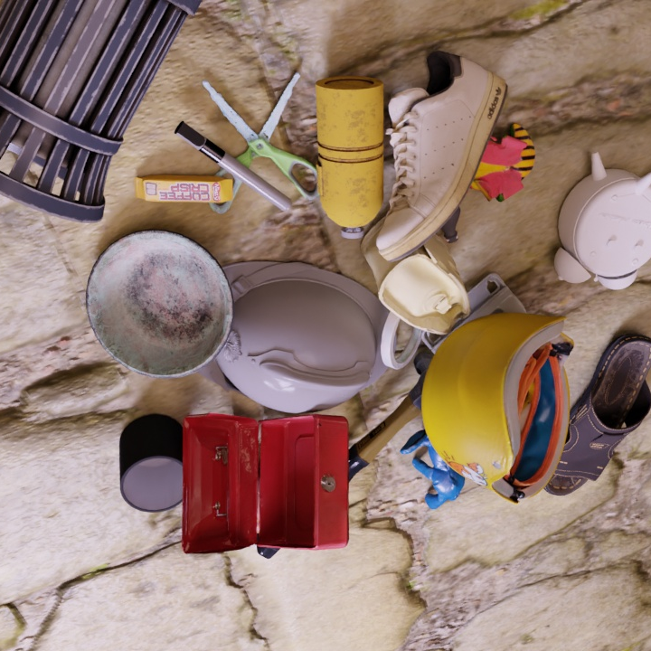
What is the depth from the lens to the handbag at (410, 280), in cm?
93.3
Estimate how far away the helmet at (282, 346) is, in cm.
93.6
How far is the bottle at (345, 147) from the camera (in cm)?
87.7
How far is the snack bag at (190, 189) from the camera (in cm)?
85.5
